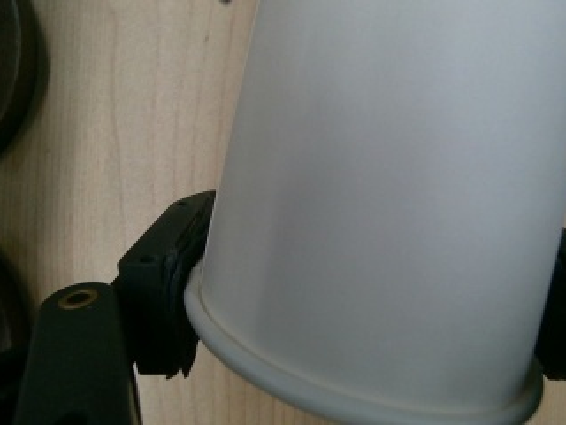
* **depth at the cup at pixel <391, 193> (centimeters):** 4.7
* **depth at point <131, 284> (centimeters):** 6.1
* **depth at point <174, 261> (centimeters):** 6.3
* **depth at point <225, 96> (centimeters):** 14.5
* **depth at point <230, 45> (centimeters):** 14.5
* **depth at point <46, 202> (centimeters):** 14.1
